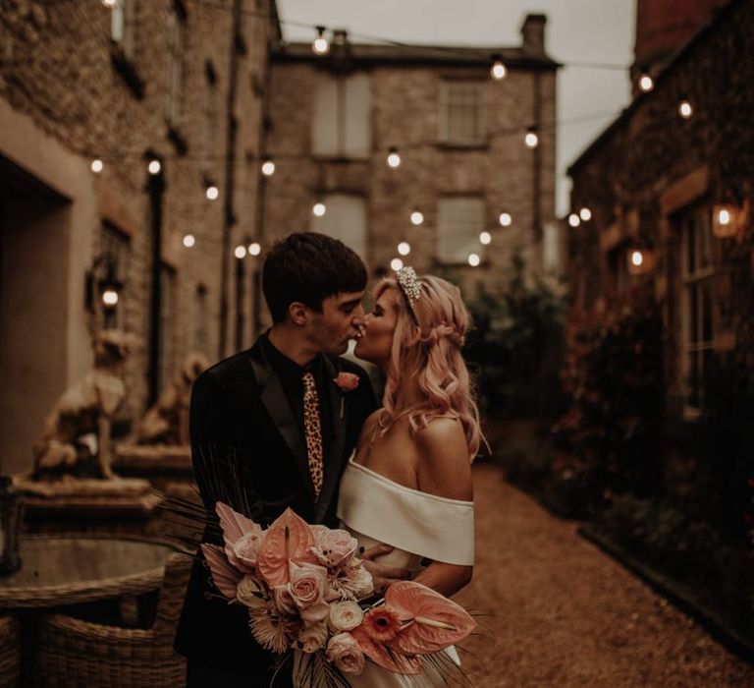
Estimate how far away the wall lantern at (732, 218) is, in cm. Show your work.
Opposite edges: (711, 220), (747, 220)
Actual span ~ 27.5 cm
Span in pixels = 747 - 711 = 36 px
Focal length ~ 830 px
Distance = focal length * actual span / span in pixels = 830 * 27.5 / 36 = 634.0 cm
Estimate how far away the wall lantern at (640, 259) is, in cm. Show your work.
Opposite edges: (627, 261), (654, 261)
Actual span ~ 28.3 cm
Span in pixels = 654 - 627 = 27 px
Distance = focal length * actual span / span in pixels = 830 * 28.3 / 27 = 870.0 cm
